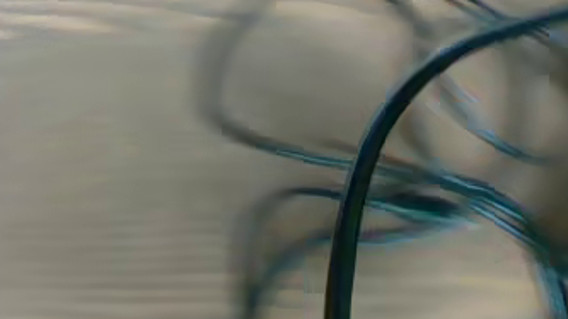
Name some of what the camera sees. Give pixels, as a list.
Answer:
- black cable (357, 191)

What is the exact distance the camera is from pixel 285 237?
11.81 inches

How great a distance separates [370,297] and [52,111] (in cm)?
21.3

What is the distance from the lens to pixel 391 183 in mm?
309

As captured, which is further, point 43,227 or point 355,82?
point 355,82

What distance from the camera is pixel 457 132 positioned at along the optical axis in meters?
0.32

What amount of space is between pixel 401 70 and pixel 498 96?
61 millimetres

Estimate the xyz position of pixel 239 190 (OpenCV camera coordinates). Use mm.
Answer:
(-24, 17, 312)

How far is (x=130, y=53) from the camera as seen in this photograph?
352mm

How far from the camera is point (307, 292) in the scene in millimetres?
287

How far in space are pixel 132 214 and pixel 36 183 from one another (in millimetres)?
58

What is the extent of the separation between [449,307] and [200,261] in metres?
0.13

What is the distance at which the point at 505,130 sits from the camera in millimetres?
319

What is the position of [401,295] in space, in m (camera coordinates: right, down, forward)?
(0.062, 0.072, 0.284)

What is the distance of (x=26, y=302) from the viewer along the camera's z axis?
0.29 metres

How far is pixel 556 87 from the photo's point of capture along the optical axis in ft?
1.08

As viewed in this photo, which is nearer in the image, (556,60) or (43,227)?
(43,227)

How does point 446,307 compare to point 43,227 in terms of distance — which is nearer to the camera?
point 446,307
